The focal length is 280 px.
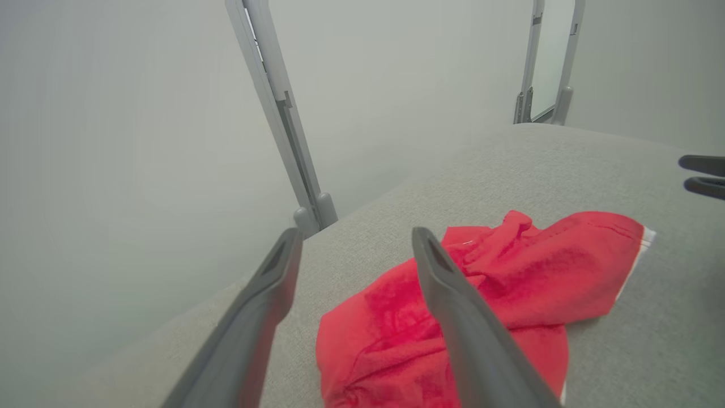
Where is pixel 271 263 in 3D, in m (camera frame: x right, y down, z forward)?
(-0.028, 0.020, 0.086)

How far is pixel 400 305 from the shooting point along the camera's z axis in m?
0.21

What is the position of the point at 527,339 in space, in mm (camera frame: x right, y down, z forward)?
(114, 98, 192)

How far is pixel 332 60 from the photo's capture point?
618 mm

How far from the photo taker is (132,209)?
477 millimetres

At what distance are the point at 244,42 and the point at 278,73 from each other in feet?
0.27

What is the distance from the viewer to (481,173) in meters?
0.45

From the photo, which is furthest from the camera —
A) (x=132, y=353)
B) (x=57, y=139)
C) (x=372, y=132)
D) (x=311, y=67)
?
(x=372, y=132)

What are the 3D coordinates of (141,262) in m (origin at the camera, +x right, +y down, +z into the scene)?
(-0.420, 0.121, 0.515)

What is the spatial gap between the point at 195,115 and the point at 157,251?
0.887 feet

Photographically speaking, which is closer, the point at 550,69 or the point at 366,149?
the point at 366,149

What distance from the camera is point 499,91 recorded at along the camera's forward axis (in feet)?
3.53

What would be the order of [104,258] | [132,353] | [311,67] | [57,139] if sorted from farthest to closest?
1. [311,67]
2. [104,258]
3. [57,139]
4. [132,353]

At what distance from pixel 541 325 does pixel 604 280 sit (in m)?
0.06

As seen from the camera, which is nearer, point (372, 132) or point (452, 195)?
point (452, 195)

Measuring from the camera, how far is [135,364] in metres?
0.28

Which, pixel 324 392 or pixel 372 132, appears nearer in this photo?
pixel 324 392

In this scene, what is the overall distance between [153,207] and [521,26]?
1.27 metres

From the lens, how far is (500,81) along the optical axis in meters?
1.06

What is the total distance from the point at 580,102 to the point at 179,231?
131.0 cm

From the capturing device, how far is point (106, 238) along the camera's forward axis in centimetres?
46.5

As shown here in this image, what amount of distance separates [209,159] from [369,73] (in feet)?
1.37

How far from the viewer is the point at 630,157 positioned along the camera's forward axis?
41.7cm
